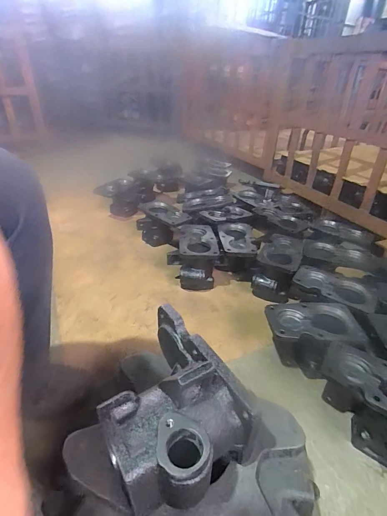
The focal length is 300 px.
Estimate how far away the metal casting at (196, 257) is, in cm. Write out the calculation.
Endpoints: (193, 224), (193, 291)
Real size ≈ 20.7 cm
Size in pixels = 291 - 224 = 67 px
Depth = focal length * real size / size in pixels = 300 * 20.7 / 67 = 92.7 cm
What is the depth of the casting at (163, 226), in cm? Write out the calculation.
Endpoints: (137, 221), (190, 221)
Real size ≈ 18.9 cm
Size in pixels = 190 - 137 = 53 px
Depth = focal length * real size / size in pixels = 300 * 18.9 / 53 = 107.0 cm
